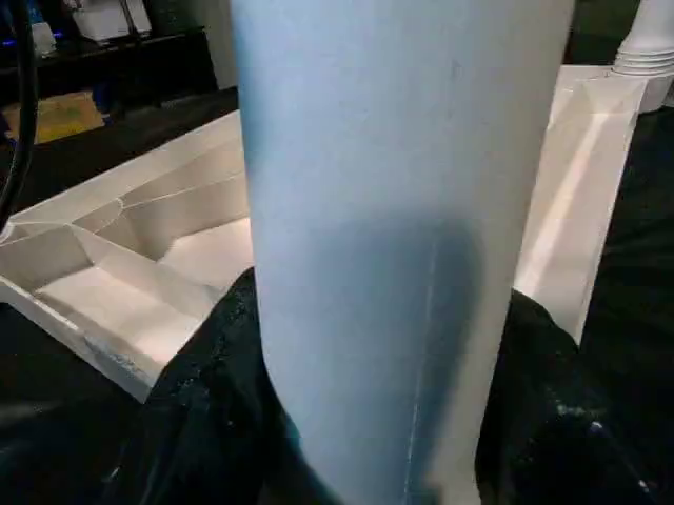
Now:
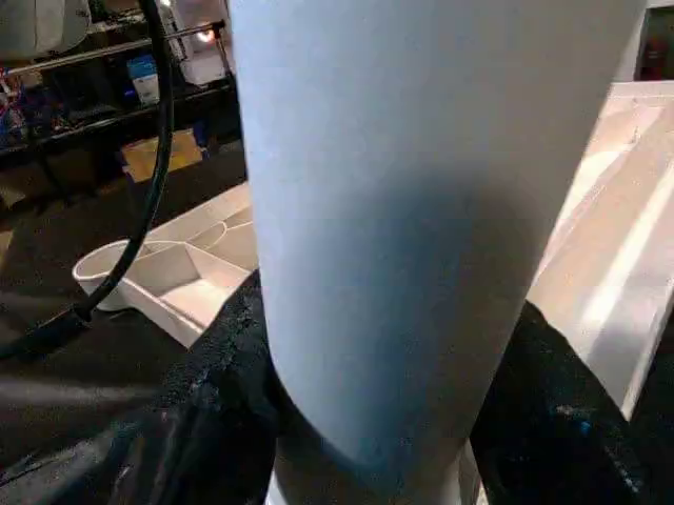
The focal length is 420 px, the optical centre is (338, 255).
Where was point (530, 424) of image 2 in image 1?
on the gripper
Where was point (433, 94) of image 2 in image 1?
out of view
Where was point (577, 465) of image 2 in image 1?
on the gripper
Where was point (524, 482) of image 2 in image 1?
on the gripper
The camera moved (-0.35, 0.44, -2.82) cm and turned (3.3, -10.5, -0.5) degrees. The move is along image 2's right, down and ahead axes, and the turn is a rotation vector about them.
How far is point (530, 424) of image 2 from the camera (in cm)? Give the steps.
Same point in image 1: it moves with the camera, so can't triangulate
Estimated depth ≈ 6.1 cm
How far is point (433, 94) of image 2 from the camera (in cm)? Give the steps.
Same point in image 1: out of view, so can't triangulate
Estimated depth ≈ 4.4 cm
